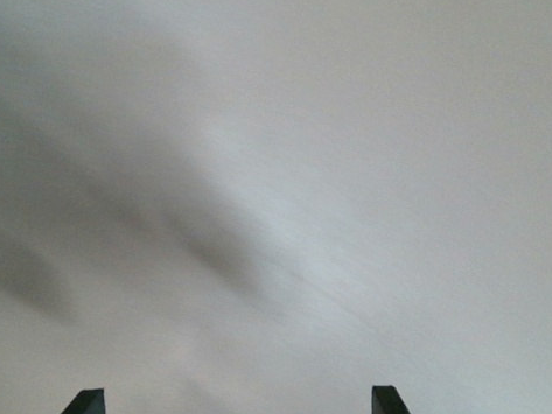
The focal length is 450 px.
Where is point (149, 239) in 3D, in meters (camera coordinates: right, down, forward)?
(-0.058, 0.015, 0.207)

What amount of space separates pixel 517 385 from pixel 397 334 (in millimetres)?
95

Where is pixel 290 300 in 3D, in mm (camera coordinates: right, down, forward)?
(7, 48, 228)

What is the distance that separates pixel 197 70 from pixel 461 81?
13.3cm

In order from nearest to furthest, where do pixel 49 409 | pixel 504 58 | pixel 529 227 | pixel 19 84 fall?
pixel 19 84
pixel 49 409
pixel 504 58
pixel 529 227

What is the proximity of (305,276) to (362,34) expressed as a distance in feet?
0.40

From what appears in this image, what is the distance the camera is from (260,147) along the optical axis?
21.3 cm

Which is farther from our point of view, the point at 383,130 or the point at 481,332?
the point at 481,332

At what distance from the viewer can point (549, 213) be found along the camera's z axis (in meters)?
0.26

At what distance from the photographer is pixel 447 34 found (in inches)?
8.96

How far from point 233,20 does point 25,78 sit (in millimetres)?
91

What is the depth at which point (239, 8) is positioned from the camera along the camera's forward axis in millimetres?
202

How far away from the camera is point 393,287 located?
24.2cm

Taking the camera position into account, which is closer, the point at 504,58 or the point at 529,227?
the point at 504,58

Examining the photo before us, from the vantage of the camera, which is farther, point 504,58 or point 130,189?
point 504,58

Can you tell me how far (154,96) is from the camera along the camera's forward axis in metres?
0.20

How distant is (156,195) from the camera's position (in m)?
0.20

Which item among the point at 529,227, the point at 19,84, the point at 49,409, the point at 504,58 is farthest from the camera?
the point at 529,227

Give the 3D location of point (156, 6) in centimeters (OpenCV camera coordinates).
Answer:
(-5.0, -8.5, 19.4)

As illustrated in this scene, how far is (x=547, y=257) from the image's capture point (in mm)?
264

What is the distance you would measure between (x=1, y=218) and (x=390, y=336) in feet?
0.66

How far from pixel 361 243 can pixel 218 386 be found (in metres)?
0.10

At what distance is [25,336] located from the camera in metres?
0.20
